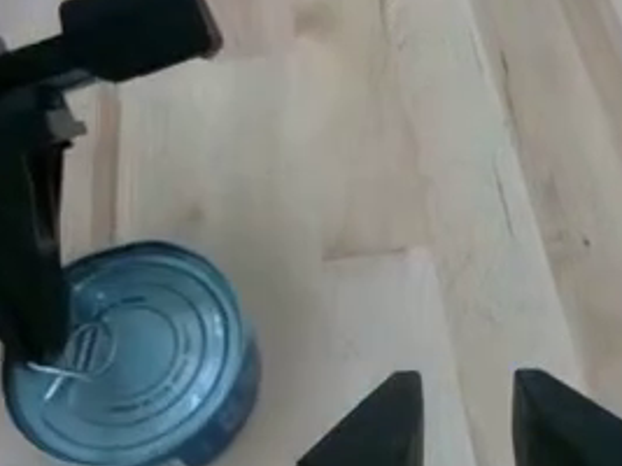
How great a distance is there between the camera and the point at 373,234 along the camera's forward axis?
1.040ft

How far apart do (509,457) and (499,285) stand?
0.228 ft

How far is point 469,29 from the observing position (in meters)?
0.373

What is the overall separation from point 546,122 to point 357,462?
0.953 feet

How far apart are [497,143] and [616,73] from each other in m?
0.071

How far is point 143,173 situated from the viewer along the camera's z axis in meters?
0.352

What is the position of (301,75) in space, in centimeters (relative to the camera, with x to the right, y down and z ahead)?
(-0.3, -7.6, 37.1)

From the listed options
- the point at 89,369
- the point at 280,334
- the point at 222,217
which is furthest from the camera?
the point at 222,217

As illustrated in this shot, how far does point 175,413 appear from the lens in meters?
0.258

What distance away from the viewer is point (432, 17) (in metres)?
0.380

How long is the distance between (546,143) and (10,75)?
21.4 cm

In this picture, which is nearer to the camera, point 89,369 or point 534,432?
point 534,432

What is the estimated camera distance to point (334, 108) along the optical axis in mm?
357

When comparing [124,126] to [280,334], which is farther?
[124,126]

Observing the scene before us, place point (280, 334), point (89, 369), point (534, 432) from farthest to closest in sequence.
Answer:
point (280, 334) > point (89, 369) > point (534, 432)

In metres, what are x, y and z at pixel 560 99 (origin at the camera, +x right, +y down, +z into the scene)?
(0.116, -0.062, 0.342)

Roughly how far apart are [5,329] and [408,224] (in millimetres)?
157

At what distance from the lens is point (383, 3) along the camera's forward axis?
38.9 cm

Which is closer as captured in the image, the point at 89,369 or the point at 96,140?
the point at 89,369

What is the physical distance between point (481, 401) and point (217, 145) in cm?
16.8

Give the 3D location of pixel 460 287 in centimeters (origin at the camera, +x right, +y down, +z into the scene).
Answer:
(6.0, 2.2, 29.8)

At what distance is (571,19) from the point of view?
0.368 metres

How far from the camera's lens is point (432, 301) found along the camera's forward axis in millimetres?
296
